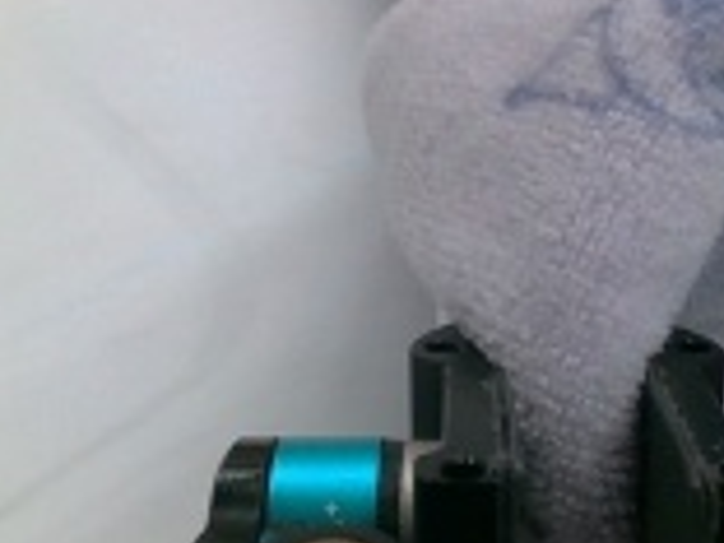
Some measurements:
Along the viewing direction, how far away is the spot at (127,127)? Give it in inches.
8

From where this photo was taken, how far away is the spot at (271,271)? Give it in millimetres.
172

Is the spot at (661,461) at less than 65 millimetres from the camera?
nope

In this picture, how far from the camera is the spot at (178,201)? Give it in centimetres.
18

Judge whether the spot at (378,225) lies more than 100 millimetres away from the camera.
yep

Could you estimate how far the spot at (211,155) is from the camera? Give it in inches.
7

